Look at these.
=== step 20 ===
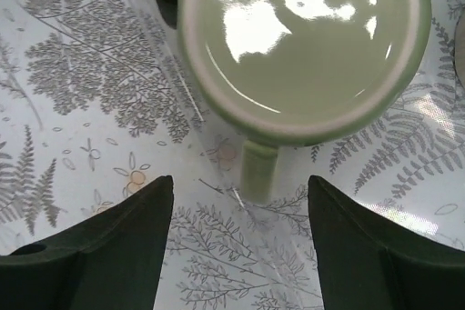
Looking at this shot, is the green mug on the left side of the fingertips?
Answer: No.
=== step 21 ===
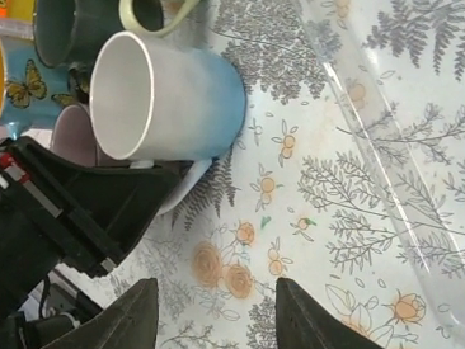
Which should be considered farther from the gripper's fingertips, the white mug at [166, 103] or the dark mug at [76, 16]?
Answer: The dark mug.
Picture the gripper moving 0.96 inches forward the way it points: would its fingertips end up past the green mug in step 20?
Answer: Yes.
